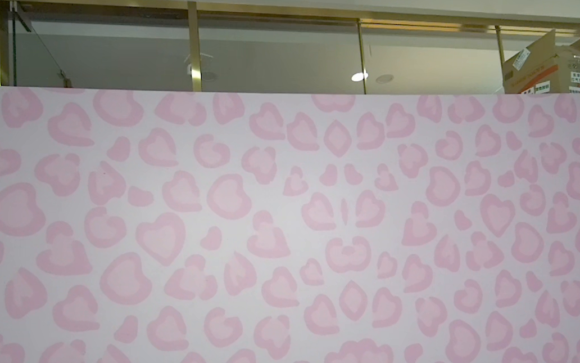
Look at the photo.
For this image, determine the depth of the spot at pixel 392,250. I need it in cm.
Looks like 65.4 cm.
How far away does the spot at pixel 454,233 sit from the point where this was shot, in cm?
The camera is 68.6 cm from the spot at pixel 454,233.
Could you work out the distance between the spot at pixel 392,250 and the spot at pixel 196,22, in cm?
Close to 191.0 cm.
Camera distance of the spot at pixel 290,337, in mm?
Depth: 580 mm.
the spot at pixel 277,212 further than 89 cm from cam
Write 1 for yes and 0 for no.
0
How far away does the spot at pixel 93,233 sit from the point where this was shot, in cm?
54.9 cm.
